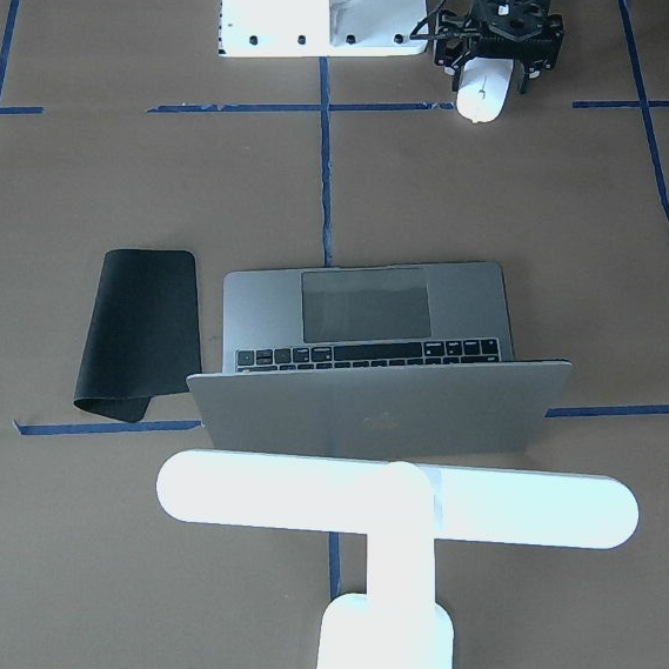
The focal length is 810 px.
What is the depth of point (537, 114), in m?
1.010
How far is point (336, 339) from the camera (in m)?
0.861
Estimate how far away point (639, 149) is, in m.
0.997
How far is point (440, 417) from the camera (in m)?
0.720
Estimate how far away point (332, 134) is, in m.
0.976
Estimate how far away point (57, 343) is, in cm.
85.5
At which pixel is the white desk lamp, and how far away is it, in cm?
(385, 660), 42.2 cm
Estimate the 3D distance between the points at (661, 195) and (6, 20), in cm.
84.1
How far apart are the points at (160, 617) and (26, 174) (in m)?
0.524
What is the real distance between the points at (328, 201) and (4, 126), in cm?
39.9
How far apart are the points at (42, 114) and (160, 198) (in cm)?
18.8
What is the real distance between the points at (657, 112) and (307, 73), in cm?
44.2
